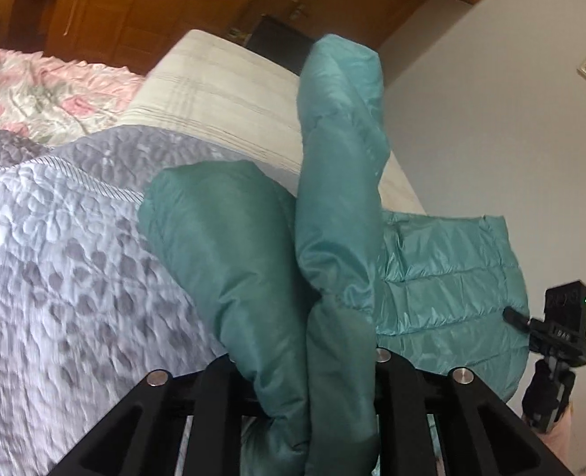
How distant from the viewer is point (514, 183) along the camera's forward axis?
0.954m

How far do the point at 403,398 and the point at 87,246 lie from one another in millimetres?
305

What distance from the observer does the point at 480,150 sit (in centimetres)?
113.4

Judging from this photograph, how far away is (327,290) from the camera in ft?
0.290

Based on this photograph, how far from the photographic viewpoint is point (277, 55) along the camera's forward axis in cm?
127.0

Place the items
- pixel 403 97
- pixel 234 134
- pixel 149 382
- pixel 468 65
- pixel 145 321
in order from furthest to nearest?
pixel 403 97
pixel 468 65
pixel 234 134
pixel 145 321
pixel 149 382

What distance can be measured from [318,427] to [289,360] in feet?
0.076

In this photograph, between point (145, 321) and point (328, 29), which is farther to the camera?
point (328, 29)

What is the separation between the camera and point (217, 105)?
54.7 cm

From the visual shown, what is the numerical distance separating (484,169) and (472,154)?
0.122 metres

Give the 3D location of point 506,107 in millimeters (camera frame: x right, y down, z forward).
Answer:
(1079, -671, 971)

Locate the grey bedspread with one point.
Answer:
(41, 264)

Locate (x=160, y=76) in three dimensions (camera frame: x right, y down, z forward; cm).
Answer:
(-30.2, -35.7, 49.0)

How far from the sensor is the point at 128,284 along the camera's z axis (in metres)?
0.243

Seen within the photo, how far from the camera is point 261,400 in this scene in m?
0.074

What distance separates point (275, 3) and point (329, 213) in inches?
86.91

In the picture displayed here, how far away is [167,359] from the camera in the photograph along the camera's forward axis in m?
0.225

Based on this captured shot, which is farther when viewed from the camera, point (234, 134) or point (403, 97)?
point (403, 97)

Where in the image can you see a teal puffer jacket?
(443, 287)
